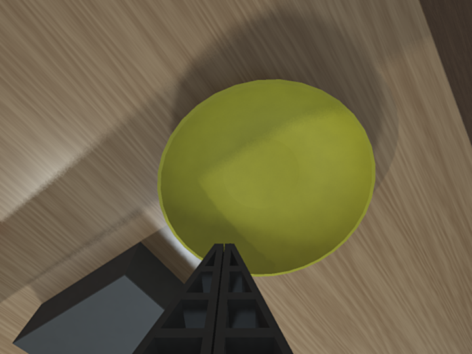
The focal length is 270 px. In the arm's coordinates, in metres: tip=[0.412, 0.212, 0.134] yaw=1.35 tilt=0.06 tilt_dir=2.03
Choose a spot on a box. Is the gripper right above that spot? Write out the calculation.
Box: pixel (103, 308)
Spot straight below the gripper: (226, 152)
Gap right in the image ≈ -0.136 m
Gap up in the image ≈ -0.151 m
Image right, in the arm's axes = (cos(yaw), sin(yaw)) = (cos(1.35), sin(1.35)) = (0.219, 0.976)
Image up, in the arm's axes = (-sin(yaw), cos(yaw)) = (-0.976, 0.219)
Move = gap right × image right + gap up × image up = -0.136 × (0.219, 0.976) + (-0.151) × (-0.976, 0.219) = (0.118, -0.166) m
New position = tip + move = (0.412, 0.212) + (0.118, -0.166) = (0.530, 0.046) m
Distance to move = √(0.118² + (-0.166)²) = 0.204 m
Lined up (within 0.02 m)? 0.204 ≥ 0.02, so no
